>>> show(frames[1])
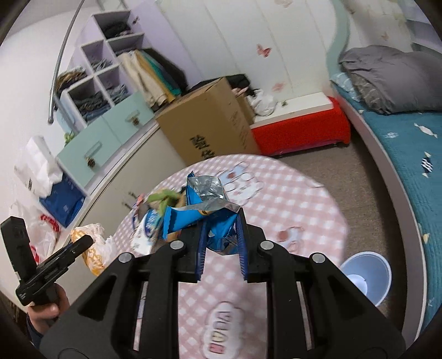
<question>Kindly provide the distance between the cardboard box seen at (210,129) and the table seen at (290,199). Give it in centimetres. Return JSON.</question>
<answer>{"result_cm": 78.8}</answer>
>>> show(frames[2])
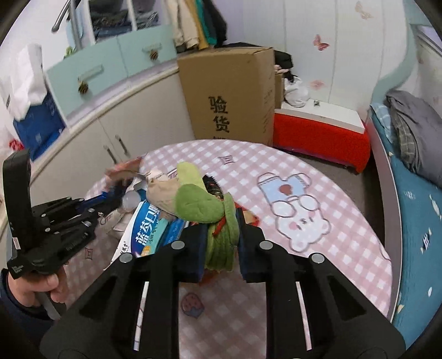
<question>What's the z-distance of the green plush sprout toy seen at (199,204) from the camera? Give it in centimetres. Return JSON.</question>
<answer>{"result_cm": 10.1}</answer>
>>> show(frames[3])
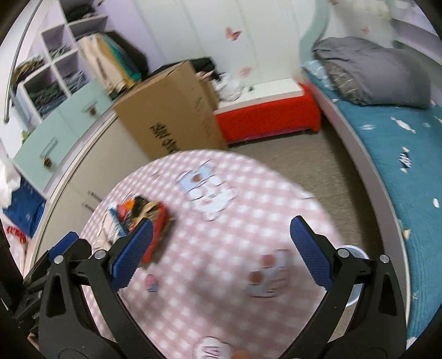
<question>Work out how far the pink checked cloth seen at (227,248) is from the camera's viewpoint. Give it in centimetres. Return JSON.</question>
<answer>{"result_cm": 20.7}</answer>
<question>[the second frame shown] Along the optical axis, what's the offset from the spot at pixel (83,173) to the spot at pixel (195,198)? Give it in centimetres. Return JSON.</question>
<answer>{"result_cm": -41.6}</answer>
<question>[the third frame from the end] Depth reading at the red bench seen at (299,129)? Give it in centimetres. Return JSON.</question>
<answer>{"result_cm": 117.0}</answer>
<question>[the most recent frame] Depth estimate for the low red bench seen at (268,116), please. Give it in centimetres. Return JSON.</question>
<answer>{"result_cm": 116.6}</answer>
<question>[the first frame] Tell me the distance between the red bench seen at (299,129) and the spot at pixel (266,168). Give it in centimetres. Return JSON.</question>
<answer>{"result_cm": 100.4}</answer>
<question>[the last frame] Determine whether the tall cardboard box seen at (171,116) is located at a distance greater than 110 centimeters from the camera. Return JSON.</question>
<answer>{"result": false}</answer>
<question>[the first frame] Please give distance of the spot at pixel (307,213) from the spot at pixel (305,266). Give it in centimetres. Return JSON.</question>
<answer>{"result_cm": 17.6}</answer>
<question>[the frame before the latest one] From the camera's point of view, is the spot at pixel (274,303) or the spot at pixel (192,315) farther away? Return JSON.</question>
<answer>{"result": "spot at pixel (192,315)"}</answer>
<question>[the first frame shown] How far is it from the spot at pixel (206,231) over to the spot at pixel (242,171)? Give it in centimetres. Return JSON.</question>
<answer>{"result_cm": 28.6}</answer>
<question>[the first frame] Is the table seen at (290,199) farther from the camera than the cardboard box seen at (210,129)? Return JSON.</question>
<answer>{"result": false}</answer>
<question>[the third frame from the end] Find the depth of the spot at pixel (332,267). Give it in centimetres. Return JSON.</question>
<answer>{"result_cm": 5.9}</answer>
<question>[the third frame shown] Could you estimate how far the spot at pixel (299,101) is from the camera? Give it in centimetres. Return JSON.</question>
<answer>{"result_cm": 103.6}</answer>
